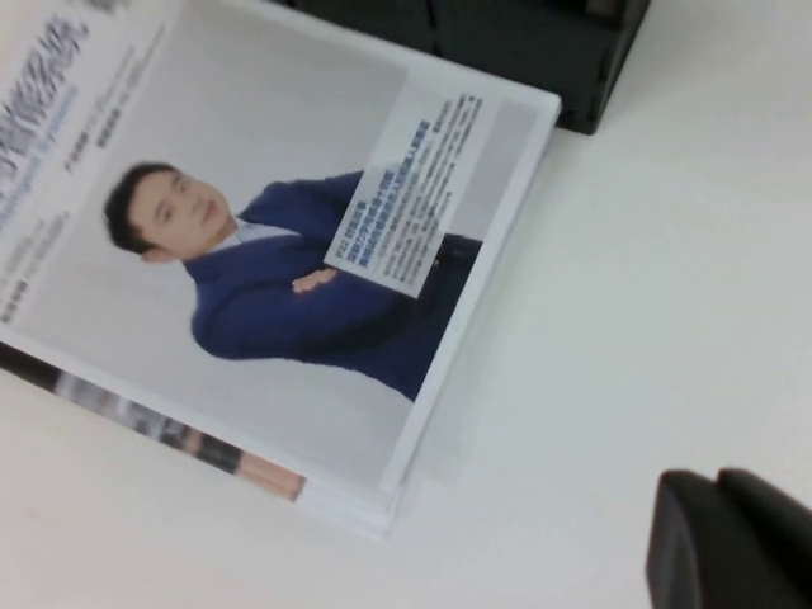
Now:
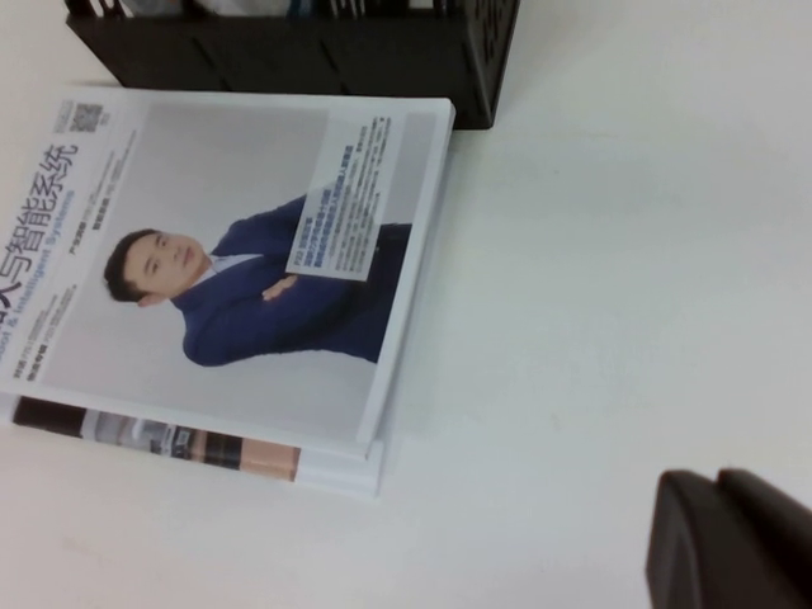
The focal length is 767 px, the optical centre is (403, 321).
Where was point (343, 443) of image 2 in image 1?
[361, 488]
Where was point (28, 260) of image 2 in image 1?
[13, 166]
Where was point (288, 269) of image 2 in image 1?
[327, 260]
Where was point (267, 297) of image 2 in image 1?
[297, 288]
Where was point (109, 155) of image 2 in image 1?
[127, 53]
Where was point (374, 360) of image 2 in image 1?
[412, 398]
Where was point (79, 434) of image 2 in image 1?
[53, 390]
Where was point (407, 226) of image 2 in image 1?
[477, 243]
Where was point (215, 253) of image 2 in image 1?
[242, 216]
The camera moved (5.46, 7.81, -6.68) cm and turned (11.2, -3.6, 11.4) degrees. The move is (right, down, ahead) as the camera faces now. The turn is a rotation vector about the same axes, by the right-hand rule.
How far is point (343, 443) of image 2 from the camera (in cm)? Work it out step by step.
Same point in image 1: (361, 488)
Lens distortion: small
Without the rotation = (361, 488) rotated by (-11.2, 3.6, -11.4) degrees = (460, 654)
Disparity in y = 654 - 443 = 211 px
Pixels from centre = 654 - 321 = 333 px
Depth = (focal length * move down - pixels from centre * move ahead) / disparity = (767 * 7.81 - 333 * (-6.68)) / 211 = (5990.27 - (-2224.44)) / 211 = 8214.71 / 211 = 38.9 cm
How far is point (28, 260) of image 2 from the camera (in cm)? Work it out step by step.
Same point in image 1: (13, 166)
Lens distortion: small
Without the rotation = (13, 166) rotated by (-11.2, 3.6, -11.4) degrees = (68, 391)
Disparity in y = 391 - 260 = 131 px
Pixels from centre = 391 - 321 = 70 px
Depth = (focal length * move down - pixels from centre * move ahead) / disparity = (767 * 7.81 - 70 * (-6.68)) / 131 = (5990.27 - (-467.6)) / 131 = 6457.87 / 131 = 49.3 cm
